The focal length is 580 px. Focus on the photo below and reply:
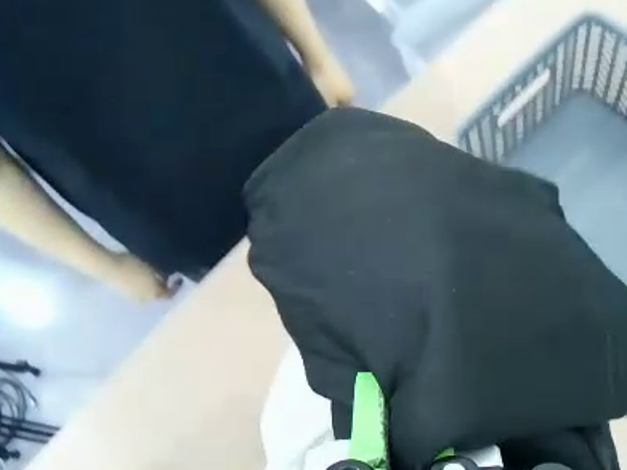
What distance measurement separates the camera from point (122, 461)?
0.620m

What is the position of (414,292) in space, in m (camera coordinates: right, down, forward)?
(0.024, 0.014, 0.135)

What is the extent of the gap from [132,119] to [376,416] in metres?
0.507

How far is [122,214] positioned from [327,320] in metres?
0.566

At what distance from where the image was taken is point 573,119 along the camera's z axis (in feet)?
1.986

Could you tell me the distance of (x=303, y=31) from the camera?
0.765 meters

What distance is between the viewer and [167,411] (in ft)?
2.055

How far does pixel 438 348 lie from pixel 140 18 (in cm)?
47.3

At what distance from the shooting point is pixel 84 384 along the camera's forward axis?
5.537ft

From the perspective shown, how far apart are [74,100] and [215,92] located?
0.540 ft

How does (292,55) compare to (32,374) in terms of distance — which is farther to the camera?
(32,374)

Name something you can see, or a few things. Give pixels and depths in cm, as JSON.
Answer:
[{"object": "black cloth", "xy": [462, 279], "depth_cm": 13.3}, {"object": "black printed T-shirt", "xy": [42, 24], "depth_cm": 43.4}]

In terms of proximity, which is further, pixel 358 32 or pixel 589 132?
pixel 358 32

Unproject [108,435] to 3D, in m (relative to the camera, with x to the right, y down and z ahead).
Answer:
(-0.248, 0.235, 0.637)

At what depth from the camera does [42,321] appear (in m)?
1.817

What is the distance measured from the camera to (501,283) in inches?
5.24

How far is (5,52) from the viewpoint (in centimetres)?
42.6

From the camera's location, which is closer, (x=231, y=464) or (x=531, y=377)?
(x=531, y=377)
